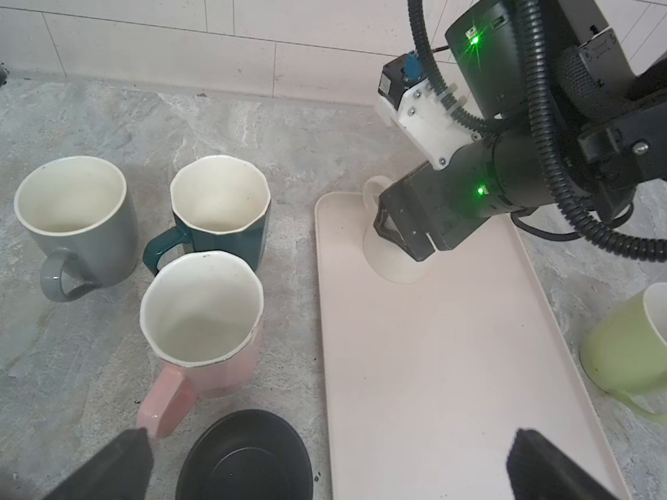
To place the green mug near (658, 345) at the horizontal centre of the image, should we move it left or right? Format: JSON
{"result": "left"}
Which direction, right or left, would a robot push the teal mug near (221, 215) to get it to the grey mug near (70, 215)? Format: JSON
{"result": "left"}
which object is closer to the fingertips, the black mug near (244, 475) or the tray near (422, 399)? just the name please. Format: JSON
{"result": "black mug"}
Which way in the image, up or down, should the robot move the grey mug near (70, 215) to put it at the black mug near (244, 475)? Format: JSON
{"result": "down"}
